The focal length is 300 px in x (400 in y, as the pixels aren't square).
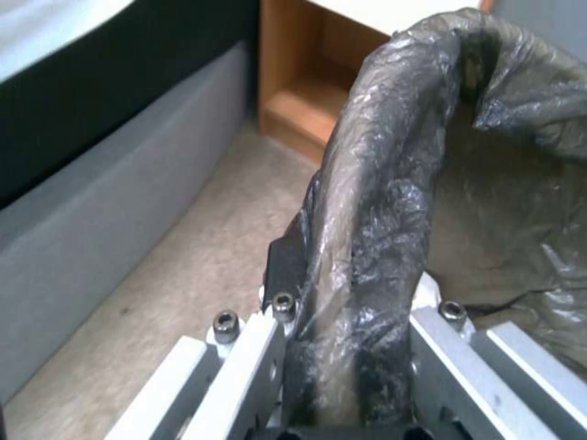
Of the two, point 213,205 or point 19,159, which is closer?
point 19,159

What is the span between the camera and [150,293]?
53.4 centimetres

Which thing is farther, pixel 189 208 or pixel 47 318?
pixel 189 208

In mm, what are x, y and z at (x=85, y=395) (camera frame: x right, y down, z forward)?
(-304, 187, 436)

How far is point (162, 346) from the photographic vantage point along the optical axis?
49.2 centimetres

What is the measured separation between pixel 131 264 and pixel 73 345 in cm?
12.8

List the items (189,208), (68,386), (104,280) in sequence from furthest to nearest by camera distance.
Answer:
(189,208), (104,280), (68,386)

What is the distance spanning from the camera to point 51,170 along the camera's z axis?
15.56 inches

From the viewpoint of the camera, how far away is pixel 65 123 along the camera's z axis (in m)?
0.387

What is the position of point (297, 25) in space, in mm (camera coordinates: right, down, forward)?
(5, -364, 744)

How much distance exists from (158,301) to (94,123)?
9.33 inches

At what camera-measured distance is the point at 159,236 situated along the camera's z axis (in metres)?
0.595

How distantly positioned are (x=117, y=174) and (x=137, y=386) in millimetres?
244

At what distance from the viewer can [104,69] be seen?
40.8 centimetres

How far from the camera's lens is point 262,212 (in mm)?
675

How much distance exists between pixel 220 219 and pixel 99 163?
0.246m

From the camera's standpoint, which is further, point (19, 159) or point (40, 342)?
point (40, 342)

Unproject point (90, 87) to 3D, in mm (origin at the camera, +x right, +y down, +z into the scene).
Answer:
(-271, -135, 399)

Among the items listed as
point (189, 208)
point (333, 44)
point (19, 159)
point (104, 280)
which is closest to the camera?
point (19, 159)

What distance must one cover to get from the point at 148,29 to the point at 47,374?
16.03 inches

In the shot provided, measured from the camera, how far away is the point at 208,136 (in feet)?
2.135

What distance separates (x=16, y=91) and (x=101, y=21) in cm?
11.5

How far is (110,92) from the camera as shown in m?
0.426
